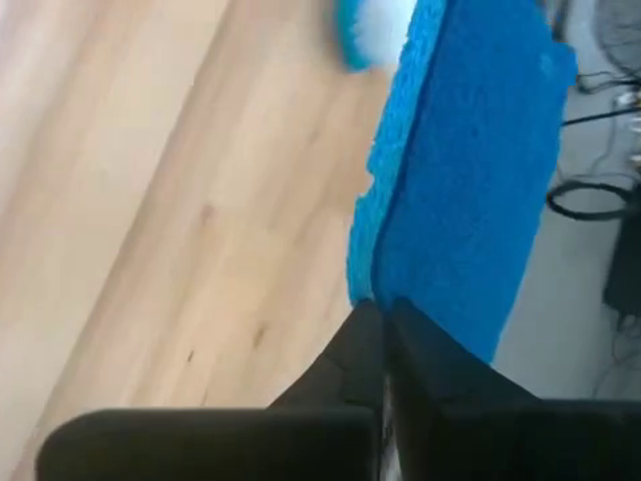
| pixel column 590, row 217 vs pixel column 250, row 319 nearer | pixel column 250, row 319 |
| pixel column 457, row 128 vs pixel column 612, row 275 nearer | pixel column 457, row 128 |
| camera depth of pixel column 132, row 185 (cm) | 15.9 |
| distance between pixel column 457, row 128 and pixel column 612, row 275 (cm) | 223.5 |
